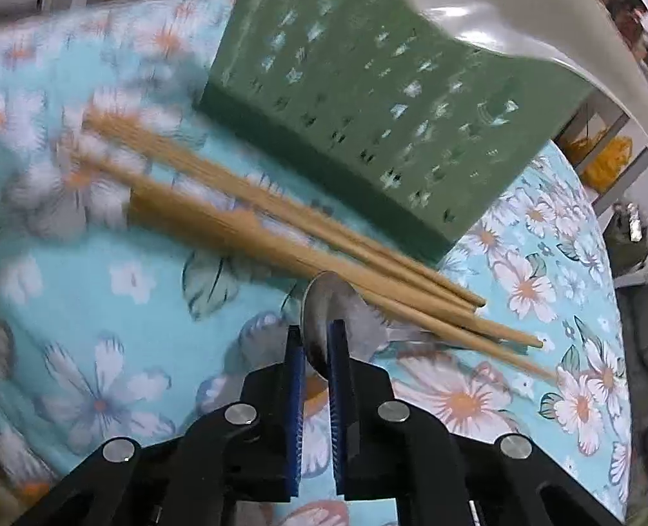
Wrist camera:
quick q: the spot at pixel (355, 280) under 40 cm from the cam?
Yes.
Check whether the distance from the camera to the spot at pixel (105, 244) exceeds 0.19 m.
No.
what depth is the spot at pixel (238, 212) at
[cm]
18.3 cm.
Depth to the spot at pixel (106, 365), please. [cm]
11.3 cm or so.
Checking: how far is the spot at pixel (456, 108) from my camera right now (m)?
It's 0.172 m away.
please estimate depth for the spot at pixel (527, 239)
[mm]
Roughly 307 mm from the viewpoint.
